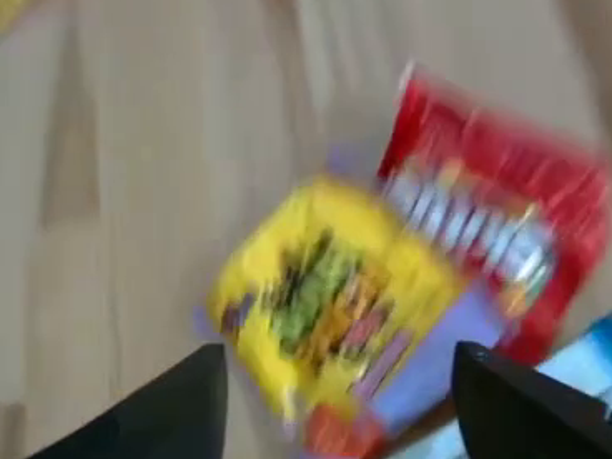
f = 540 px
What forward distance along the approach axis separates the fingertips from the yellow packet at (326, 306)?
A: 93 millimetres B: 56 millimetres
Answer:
B: 56 millimetres
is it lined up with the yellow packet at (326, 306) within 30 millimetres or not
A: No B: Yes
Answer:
B: Yes
